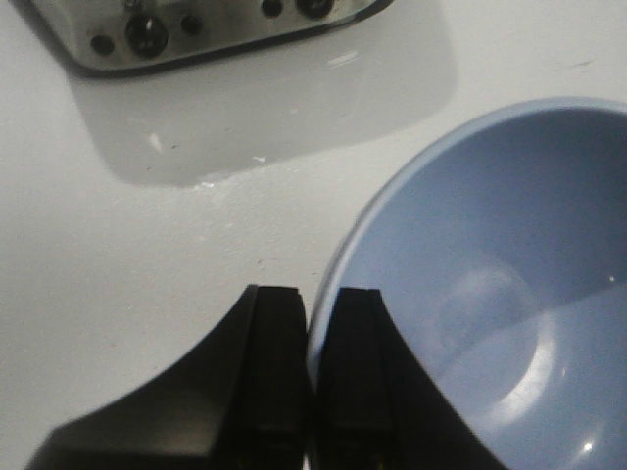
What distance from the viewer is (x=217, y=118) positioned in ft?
1.190

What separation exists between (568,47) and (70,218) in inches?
15.59

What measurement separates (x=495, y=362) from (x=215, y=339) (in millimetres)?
117

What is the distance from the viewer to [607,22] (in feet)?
1.258

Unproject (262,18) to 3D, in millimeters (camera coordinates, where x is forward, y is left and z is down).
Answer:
(334, 36, -135)

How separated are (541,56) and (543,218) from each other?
10.64 inches

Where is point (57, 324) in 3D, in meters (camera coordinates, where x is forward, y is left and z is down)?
(0.323, 0.171, 0.074)

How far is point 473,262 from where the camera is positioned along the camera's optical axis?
0.162m

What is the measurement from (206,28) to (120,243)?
0.524 feet

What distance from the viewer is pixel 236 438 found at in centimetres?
7.2

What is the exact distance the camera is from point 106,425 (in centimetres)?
6.5

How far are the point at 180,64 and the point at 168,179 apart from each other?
0.095 m

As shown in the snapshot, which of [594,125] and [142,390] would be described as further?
[594,125]

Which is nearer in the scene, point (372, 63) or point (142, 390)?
point (142, 390)

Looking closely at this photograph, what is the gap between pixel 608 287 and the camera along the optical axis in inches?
6.45

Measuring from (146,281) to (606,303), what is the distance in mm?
271

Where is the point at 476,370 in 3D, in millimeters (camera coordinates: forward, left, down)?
(166, -56, 54)

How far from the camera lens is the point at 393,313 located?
0.155m

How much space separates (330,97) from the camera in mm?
368

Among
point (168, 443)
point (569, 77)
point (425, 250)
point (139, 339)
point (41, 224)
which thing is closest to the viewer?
point (168, 443)

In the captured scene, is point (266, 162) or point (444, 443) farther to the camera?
point (266, 162)

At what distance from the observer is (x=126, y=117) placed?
1.191 feet

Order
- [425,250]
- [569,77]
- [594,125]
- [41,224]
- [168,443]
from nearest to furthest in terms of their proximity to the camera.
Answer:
[168,443] < [594,125] < [425,250] < [41,224] < [569,77]
